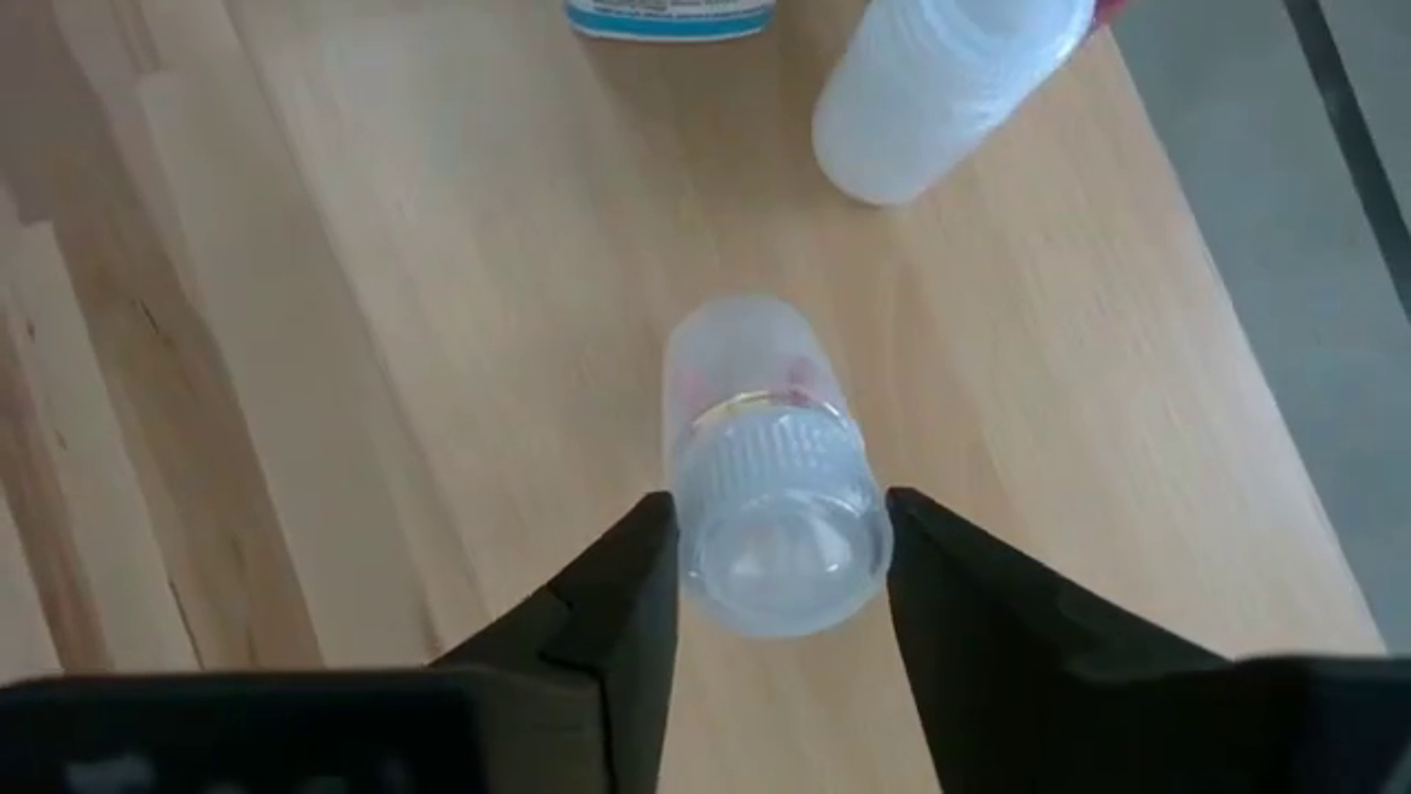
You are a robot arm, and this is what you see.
Width-wise, the white bottle near column 781, row 506 comes in at 1.1 in.
